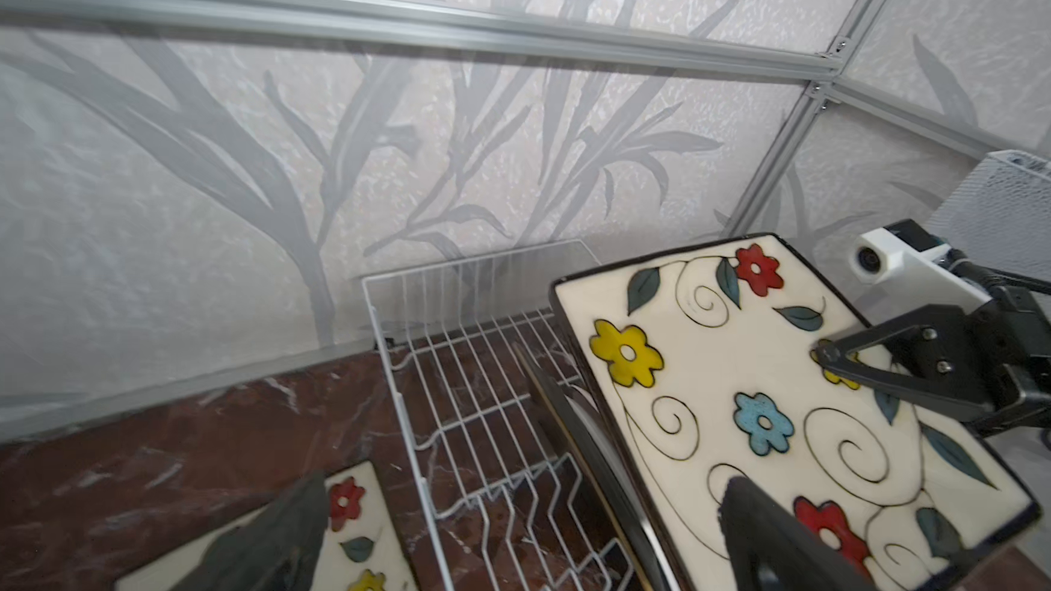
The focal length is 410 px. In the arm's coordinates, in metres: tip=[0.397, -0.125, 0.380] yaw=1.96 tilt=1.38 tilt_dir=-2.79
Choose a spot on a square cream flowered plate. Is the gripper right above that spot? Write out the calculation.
Square cream flowered plate: at (695, 327)
Going straight down, the gripper lands: below the image
Offset right in the image ≈ 0.136 m
Offset up in the image ≈ 0.153 m
Image right, in the arm's axes = (cos(yaw), sin(yaw)) = (cos(1.96), sin(1.96)) = (-0.379, 0.925)
Image up, in the arm's axes = (-sin(yaw), cos(yaw)) = (-0.925, -0.379)
Move = offset right × image right + offset up × image up = 0.136 × (-0.379, 0.925) + 0.153 × (-0.925, -0.379) = (-0.193, 0.068) m
Goal = tip + move = (0.397, -0.125) + (-0.193, 0.068) = (0.204, -0.057) m
Distance to move = √((-0.193)² + 0.068²) = 0.205 m
Lined up (within 0.02 m)? 0.205 ≥ 0.02, so no
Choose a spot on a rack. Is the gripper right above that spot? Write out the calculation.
Rack: at (514, 518)
Going straight down, the gripper lands: below the image
Offset right in the image ≈ 0.063 m
Offset up in the image ≈ 0.153 m
Image right, in the arm's axes = (cos(yaw), sin(yaw)) = (cos(1.96), sin(1.96)) = (-0.379, 0.925)
Image up, in the arm's axes = (-sin(yaw), cos(yaw)) = (-0.925, -0.379)
Move = offset right × image right + offset up × image up = 0.063 × (-0.379, 0.925) + 0.153 × (-0.925, -0.379) = (-0.165, 0.000) m
Goal = tip + move = (0.397, -0.125) + (-0.165, 0.000) = (0.232, -0.125) m
Distance to move = √((-0.165)² + 0.000²) = 0.165 m
Lined up (within 0.02 m)? 0.165 ≥ 0.02, so no
